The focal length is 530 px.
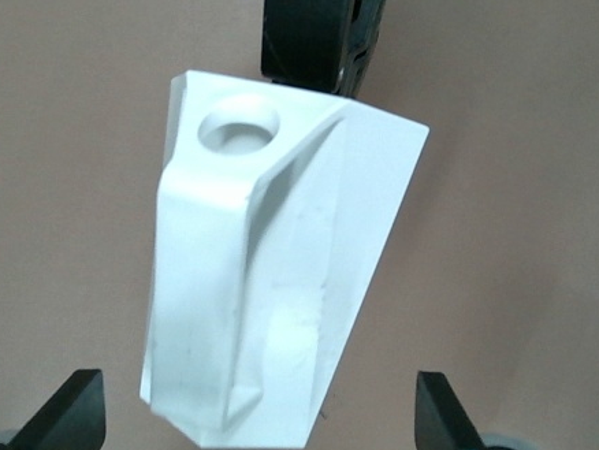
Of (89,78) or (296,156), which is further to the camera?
(89,78)

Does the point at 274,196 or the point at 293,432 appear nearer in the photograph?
the point at 274,196

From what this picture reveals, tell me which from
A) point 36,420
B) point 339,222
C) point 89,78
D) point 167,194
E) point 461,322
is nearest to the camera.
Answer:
point 36,420

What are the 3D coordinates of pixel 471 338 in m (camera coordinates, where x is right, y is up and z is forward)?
(0.178, -0.118, 0.558)

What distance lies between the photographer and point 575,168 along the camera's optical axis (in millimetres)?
552

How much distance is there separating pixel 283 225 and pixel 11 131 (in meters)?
0.420

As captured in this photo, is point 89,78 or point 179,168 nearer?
point 179,168

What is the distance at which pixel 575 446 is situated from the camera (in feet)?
1.903

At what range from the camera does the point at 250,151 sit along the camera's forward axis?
177mm

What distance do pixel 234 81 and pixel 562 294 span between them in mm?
497

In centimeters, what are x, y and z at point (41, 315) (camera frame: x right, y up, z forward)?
(-25.2, -8.8, 51.6)

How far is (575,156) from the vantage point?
551 millimetres

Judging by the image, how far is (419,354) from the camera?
55.4 centimetres

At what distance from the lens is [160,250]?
6.64 inches

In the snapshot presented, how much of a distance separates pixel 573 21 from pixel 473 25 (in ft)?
0.350

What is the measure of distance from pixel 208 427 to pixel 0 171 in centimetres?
41.5

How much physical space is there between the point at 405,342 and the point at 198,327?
0.406 meters

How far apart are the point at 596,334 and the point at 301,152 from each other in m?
0.518

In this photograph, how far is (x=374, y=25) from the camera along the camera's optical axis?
29.6cm

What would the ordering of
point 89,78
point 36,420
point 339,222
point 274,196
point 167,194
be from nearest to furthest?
point 36,420 < point 167,194 < point 274,196 < point 339,222 < point 89,78

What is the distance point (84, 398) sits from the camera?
13.7cm

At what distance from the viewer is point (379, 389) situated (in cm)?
55.3

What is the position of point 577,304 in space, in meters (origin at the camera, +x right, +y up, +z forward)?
(0.294, -0.084, 0.566)
